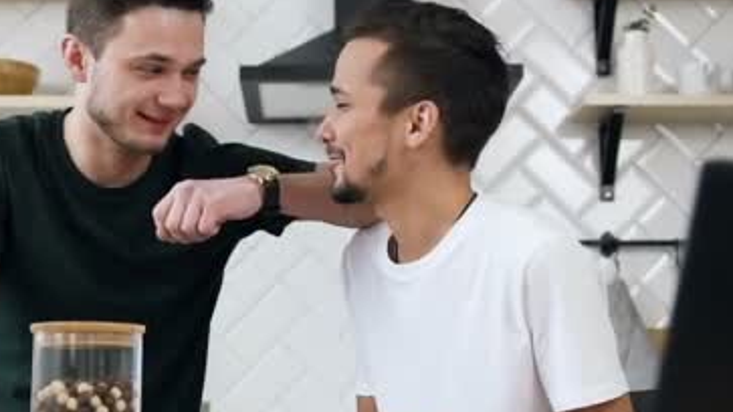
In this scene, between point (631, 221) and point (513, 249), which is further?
point (631, 221)

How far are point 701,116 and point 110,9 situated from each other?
1.71 m

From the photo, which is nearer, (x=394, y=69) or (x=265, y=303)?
(x=394, y=69)

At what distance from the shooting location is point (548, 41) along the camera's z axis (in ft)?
11.1

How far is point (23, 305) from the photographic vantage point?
6.61 feet

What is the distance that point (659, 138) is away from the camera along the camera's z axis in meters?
3.39

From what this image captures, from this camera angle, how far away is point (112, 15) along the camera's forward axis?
2.14 m

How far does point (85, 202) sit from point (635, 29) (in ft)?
5.40

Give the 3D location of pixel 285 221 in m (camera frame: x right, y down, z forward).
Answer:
(-0.13, 0.02, 2.16)

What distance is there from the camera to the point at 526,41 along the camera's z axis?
340 centimetres

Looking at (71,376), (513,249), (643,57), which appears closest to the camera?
(71,376)

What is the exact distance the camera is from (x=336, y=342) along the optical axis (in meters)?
3.29

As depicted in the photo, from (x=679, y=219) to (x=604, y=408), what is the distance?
1888 mm

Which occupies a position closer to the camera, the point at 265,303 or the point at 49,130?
the point at 49,130

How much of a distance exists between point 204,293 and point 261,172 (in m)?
0.24

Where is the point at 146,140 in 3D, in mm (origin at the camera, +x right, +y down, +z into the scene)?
(-342, -102, 2078)

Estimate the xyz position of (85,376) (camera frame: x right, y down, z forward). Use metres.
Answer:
(-0.22, 0.14, 1.07)

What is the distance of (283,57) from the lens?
9.78 ft

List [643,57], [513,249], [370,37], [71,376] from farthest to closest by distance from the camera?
[643,57] → [370,37] → [513,249] → [71,376]

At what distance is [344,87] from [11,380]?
0.65 meters

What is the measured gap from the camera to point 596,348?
1.59 metres

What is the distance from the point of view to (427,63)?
1959mm

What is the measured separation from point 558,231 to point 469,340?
6.9 inches
